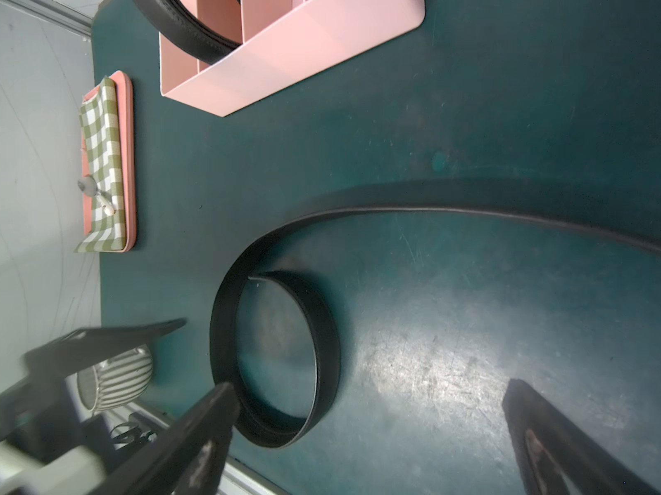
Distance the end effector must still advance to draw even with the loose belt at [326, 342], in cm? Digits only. 13.7
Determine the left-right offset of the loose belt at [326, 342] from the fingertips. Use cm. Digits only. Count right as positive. -3.3
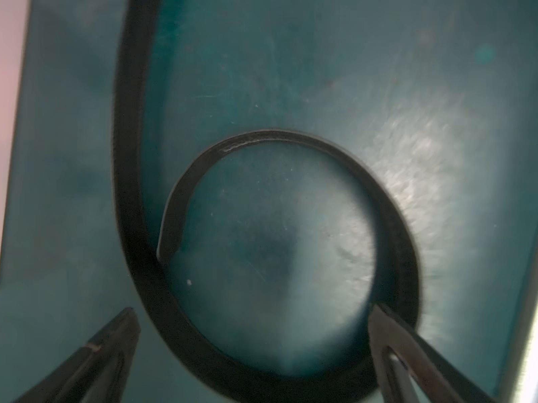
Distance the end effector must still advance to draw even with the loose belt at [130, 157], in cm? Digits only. 12.0
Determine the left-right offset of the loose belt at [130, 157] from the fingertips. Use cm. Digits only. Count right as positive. -9.7
